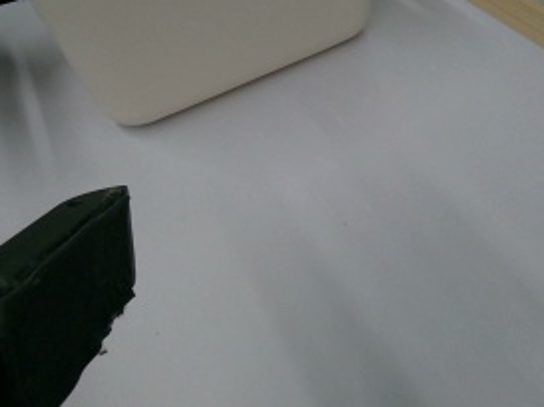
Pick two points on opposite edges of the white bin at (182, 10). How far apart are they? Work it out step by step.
Physical span ≈ 23.6 cm
Edges: (50, 26), (361, 26)
Apparent span = 361 - 50 = 311 px
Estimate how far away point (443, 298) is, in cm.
23.8
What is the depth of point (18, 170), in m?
0.314
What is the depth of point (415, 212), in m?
0.274
